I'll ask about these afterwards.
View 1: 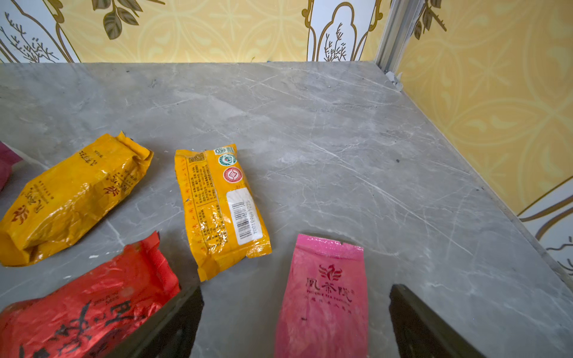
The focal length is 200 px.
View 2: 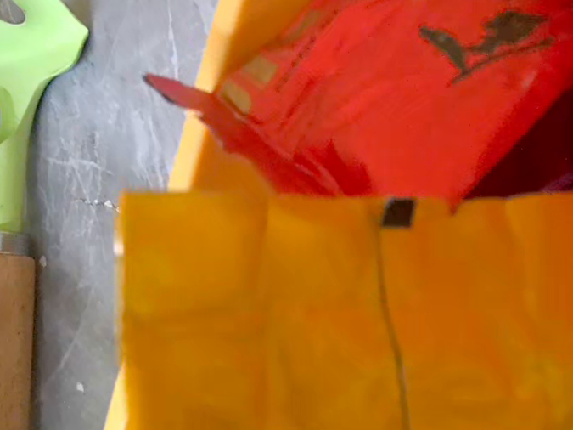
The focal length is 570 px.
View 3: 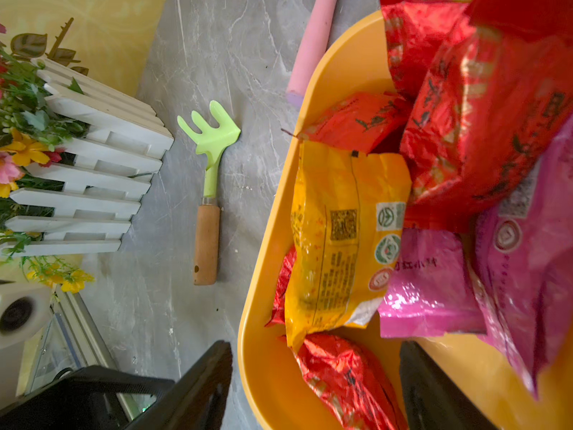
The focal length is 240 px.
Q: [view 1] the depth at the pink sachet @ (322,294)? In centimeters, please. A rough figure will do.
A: I'd estimate 13 cm.
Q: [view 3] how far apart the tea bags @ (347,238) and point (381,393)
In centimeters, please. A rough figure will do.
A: About 10 cm, straight-line.
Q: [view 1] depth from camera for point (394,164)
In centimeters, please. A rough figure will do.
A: About 25 cm from the camera.
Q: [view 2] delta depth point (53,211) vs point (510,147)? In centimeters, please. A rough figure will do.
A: About 16 cm further away.
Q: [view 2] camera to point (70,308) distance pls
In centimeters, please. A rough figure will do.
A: Looks like 22 cm.
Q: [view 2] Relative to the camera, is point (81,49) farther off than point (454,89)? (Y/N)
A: Y
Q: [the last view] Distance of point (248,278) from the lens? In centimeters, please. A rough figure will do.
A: About 25 cm.
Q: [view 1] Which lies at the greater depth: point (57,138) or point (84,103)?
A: Point (84,103) is further away.
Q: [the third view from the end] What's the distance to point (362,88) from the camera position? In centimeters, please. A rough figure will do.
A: Roughly 37 cm from the viewpoint.
